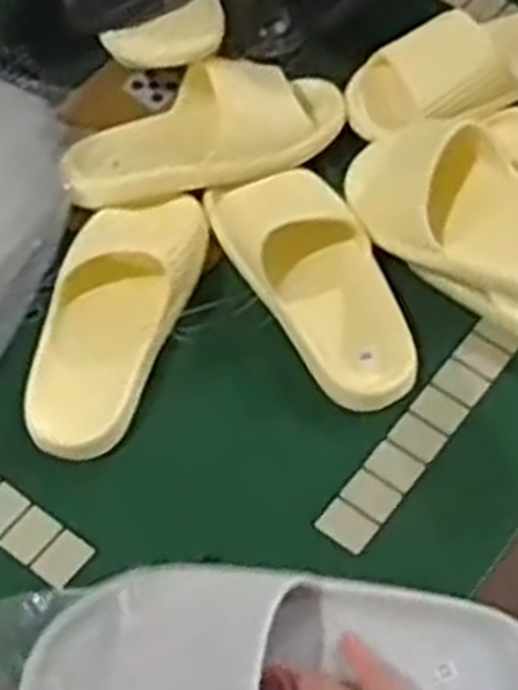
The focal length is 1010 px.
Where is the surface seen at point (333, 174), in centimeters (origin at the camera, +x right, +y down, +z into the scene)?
(6.6, -14.6, 90.4)

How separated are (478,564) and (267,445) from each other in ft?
0.599

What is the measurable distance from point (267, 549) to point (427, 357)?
0.205m

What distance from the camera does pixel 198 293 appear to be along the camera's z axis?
0.838 meters

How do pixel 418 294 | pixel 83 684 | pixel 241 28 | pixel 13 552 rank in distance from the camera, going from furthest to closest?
pixel 241 28 → pixel 418 294 → pixel 13 552 → pixel 83 684

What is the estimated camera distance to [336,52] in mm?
1011

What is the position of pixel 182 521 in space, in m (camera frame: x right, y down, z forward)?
(-0.056, 0.132, 0.738)

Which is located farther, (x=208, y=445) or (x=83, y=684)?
(x=208, y=445)

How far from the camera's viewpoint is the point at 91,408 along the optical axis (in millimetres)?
768

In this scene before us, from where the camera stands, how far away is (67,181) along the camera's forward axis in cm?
85.8

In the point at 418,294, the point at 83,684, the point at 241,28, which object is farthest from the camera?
the point at 241,28

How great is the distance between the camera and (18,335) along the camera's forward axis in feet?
2.645

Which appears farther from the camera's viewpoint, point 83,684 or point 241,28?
point 241,28

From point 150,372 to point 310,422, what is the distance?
0.426 feet

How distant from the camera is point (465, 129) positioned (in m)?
0.795

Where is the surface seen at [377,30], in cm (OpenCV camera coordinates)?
(11.6, -30.0, 101.9)

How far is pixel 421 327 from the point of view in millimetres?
815

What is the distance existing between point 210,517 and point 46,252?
254mm

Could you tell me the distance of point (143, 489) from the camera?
29.53 inches

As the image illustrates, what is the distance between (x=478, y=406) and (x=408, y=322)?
8.8 centimetres

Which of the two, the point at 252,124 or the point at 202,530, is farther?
the point at 252,124

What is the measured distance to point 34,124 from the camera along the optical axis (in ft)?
2.793

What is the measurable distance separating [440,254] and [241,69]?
0.243 meters
